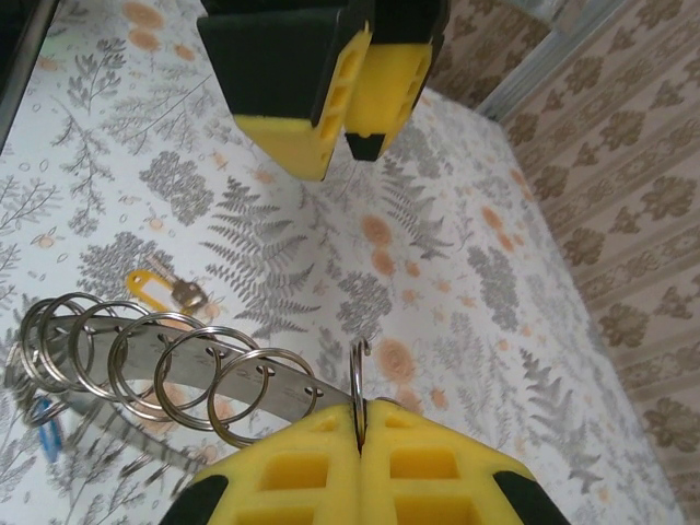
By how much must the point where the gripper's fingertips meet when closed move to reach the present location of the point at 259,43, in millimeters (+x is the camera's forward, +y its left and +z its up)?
(49, 33, 109)

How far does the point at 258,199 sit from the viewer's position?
15.54 inches

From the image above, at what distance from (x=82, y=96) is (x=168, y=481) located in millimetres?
306

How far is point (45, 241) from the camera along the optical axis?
0.902 feet

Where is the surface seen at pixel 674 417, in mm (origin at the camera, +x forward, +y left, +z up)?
(559, -426, -205)

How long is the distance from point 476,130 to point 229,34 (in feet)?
2.257

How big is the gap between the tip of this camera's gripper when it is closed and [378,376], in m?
0.280

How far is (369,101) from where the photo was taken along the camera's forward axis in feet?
0.708

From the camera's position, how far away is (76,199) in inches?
11.83

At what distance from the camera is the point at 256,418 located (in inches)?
11.42

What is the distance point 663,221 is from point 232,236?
0.604 m

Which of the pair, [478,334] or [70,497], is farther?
[478,334]

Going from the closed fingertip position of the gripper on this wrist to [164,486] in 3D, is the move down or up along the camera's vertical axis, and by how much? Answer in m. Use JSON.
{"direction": "down", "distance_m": 0.093}

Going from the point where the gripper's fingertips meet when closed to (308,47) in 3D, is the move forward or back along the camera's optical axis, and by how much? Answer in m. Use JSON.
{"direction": "forward", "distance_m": 0.043}

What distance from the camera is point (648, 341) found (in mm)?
600

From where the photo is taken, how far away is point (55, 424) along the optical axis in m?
0.229

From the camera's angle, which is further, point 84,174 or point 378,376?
point 378,376

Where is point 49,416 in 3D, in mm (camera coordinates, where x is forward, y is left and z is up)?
(225, 162, -82)

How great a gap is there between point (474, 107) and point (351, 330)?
0.704 m

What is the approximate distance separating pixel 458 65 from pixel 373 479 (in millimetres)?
873

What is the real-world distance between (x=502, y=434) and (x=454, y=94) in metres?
0.688

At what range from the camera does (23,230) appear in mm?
271

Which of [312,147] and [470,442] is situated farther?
[312,147]

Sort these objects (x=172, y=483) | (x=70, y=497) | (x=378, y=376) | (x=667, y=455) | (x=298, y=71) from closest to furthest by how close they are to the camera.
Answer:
(x=298, y=71), (x=70, y=497), (x=172, y=483), (x=378, y=376), (x=667, y=455)

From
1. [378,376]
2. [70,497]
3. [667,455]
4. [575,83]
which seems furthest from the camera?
[575,83]

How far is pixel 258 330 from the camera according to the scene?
32.6 cm

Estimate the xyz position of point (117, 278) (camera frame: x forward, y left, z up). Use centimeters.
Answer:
(28.8, 16.0, -1.1)
